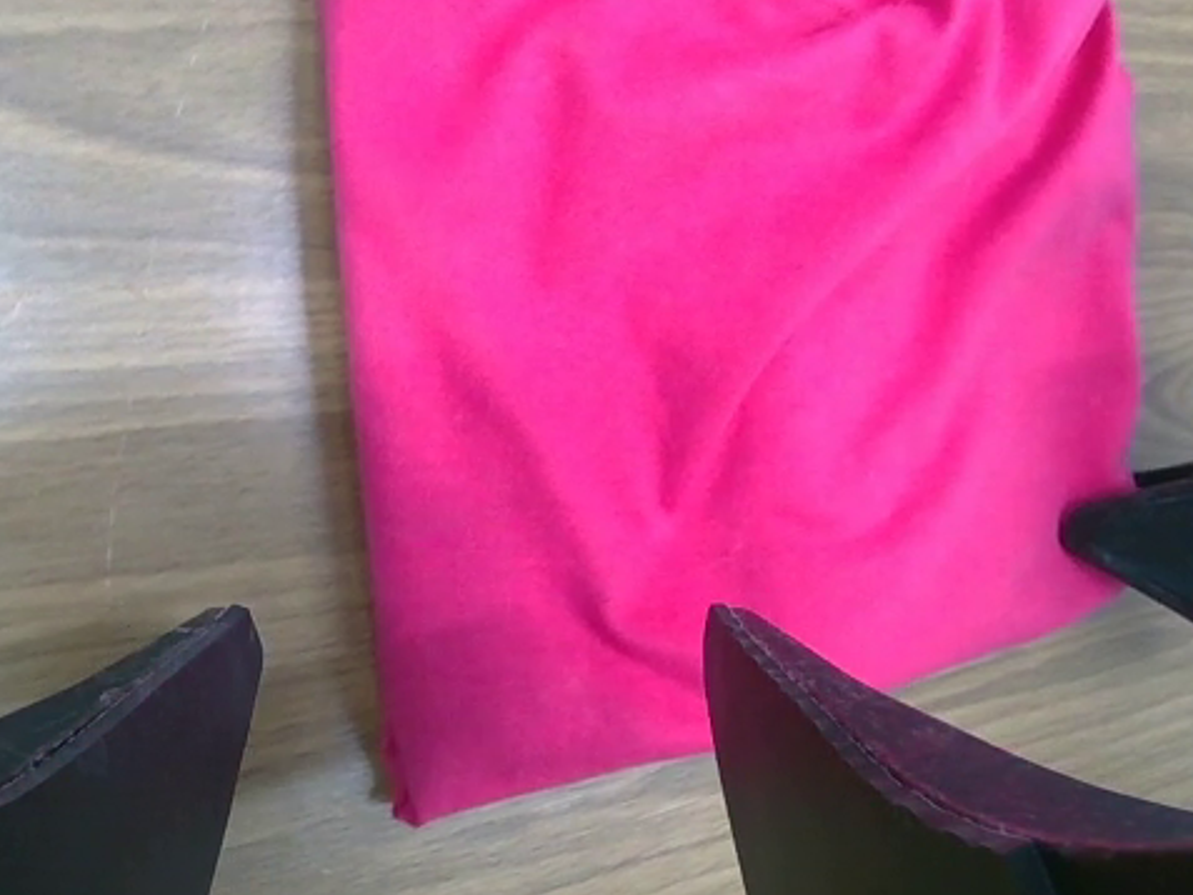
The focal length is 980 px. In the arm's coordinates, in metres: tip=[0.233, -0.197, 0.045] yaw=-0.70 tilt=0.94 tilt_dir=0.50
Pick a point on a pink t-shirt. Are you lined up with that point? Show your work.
Pink t-shirt: pixel (736, 206)
Where the gripper would land, going straight down: (412, 607)
Gap right in the picture ≈ 0.066 m
Gap up in the picture ≈ 0.077 m
Picture right, in the arm's axes = (cos(yaw), sin(yaw)) = (cos(-0.70), sin(-0.70)) = (0.765, -0.644)
Picture up, in the arm's axes = (-sin(yaw), cos(yaw)) = (0.644, 0.765)
Move = gap right × picture right + gap up × picture up = 0.066 × (0.765, -0.644) + 0.077 × (0.644, 0.765) = (0.100, 0.016) m
Target = tip + move = (0.233, -0.197) + (0.100, 0.016) = (0.333, -0.181) m
Length of the move = √(0.100² + 0.016²) = 0.101 m
Lined up (within 0.02 m)? 0.101 ≥ 0.02, so no
